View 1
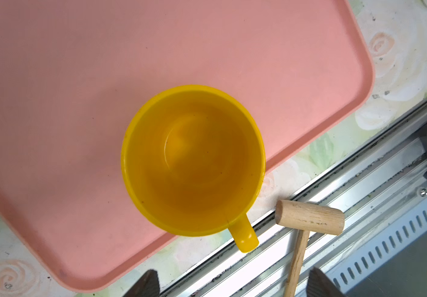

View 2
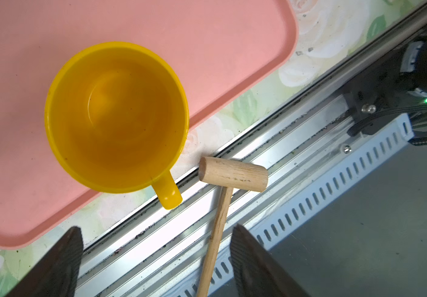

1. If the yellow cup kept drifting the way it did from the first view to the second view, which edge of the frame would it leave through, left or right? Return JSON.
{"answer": "left"}
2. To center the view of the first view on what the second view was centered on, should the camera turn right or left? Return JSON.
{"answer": "right"}
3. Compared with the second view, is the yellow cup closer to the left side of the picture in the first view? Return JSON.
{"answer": "no"}
